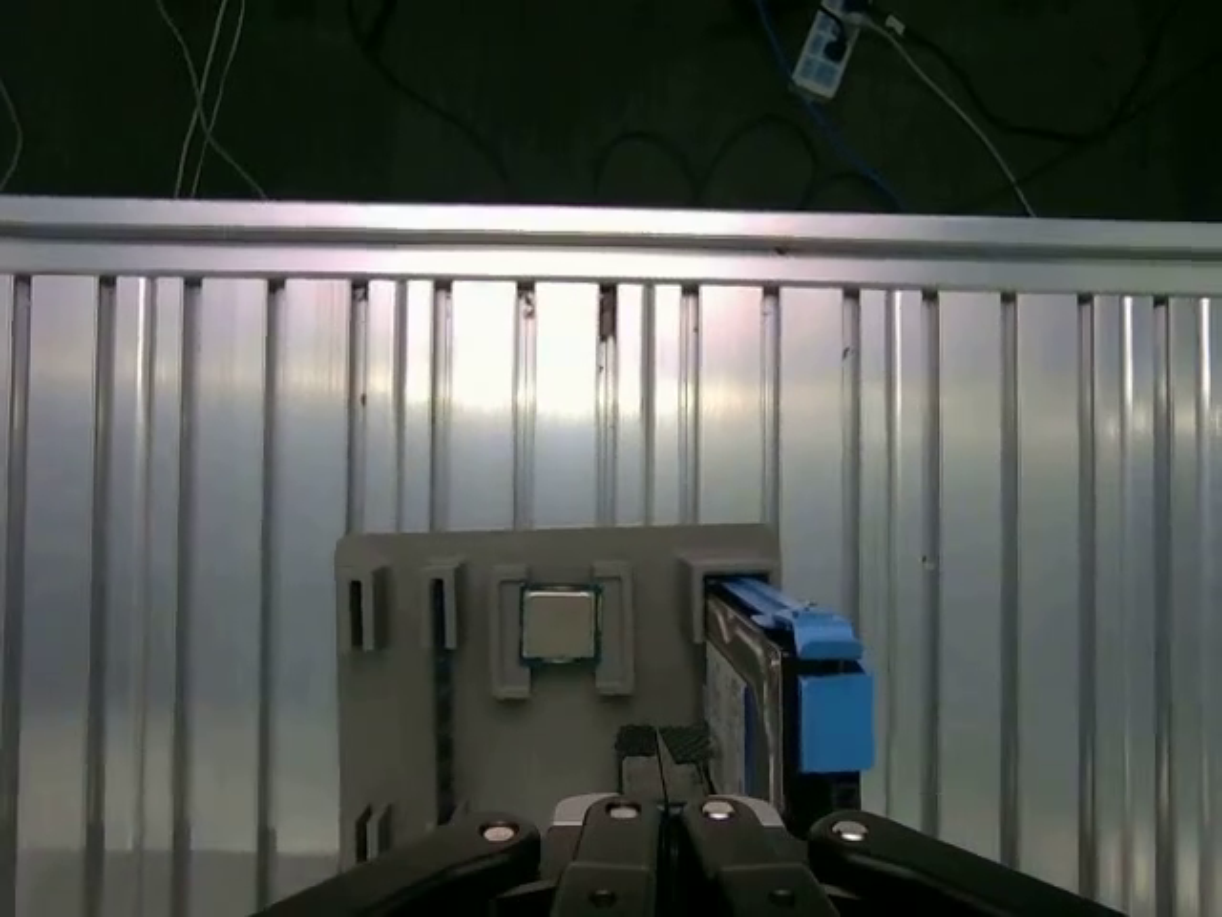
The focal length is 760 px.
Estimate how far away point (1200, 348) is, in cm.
37.9
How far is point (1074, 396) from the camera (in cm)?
37.5
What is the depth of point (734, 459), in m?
0.37
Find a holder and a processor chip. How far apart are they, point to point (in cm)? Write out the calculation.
Holder: at (403, 767), depth ≈ 35.0 cm
Processor chip: at (562, 621), depth ≈ 34.1 cm
Offset in the image plane ≈ 10.2 cm
Depth offset = 35.0 - 34.1 = 0.9 cm
Straight-line distance = sqrt(offset in the image plane^2 + depth offset^2) = sqrt(10.2^2 + 0.9^2) = 10.2 cm
